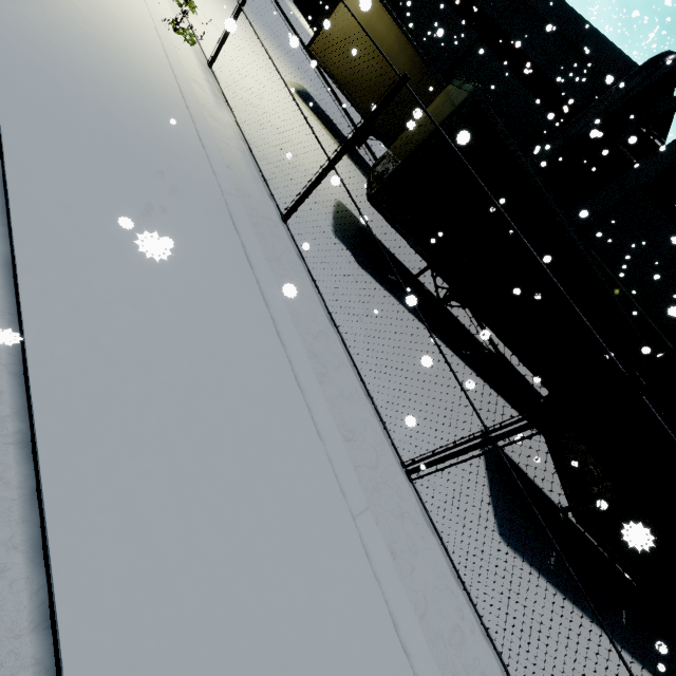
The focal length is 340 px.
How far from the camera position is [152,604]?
219cm

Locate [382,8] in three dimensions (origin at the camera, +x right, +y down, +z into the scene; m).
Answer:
(1.50, -10.96, 11.26)

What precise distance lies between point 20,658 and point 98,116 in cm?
529

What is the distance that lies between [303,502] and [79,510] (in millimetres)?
1864

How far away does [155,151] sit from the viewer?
4.70 m

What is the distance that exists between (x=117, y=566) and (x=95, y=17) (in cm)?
783

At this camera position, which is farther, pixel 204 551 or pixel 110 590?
pixel 204 551

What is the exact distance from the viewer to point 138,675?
1.97 m

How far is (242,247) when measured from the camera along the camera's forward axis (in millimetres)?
4934

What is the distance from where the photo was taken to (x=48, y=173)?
3.32m

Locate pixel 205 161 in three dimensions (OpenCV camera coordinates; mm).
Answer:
(-2146, -2865, 5473)

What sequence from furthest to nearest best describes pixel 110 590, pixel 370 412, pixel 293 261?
pixel 293 261, pixel 370 412, pixel 110 590

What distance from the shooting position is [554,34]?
60.2 feet

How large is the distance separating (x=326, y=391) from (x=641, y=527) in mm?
3500

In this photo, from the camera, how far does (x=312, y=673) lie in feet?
8.63

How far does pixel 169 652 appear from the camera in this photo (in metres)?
2.11

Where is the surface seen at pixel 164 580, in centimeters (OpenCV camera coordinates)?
(-118, 164, 229)

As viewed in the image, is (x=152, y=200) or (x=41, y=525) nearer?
(x=41, y=525)

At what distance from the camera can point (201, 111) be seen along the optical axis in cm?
622

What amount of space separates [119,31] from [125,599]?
814 cm

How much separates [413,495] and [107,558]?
389 cm

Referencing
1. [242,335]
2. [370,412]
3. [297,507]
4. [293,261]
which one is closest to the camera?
[297,507]

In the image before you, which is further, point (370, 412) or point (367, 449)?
point (370, 412)
